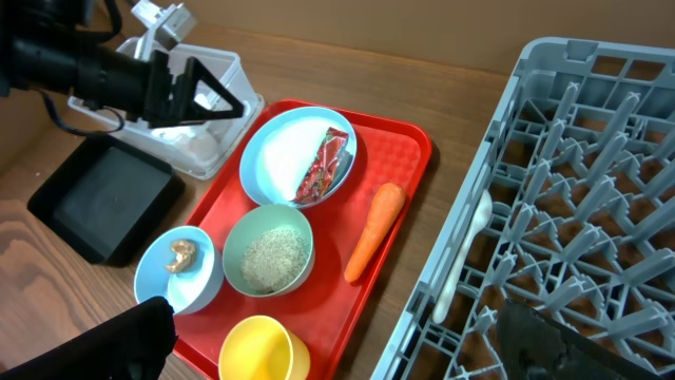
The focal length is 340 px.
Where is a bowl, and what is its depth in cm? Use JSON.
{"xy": [188, 288], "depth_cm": 46.1}
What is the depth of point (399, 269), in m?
0.41
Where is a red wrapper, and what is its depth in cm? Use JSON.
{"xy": [317, 181], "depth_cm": 47.3}
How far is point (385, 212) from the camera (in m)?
0.41
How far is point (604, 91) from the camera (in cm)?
40.2
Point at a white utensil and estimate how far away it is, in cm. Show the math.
Pixel: (483, 209)
Edge pixels: (437, 323), (490, 196)
Size in pixels = √((490 - 437)² + (323 - 196)²) = 138 px
True size ≈ 15.0 cm
Distance = focal length · true size / size in pixels = 340 · 15.0 / 138 = 37.0 cm
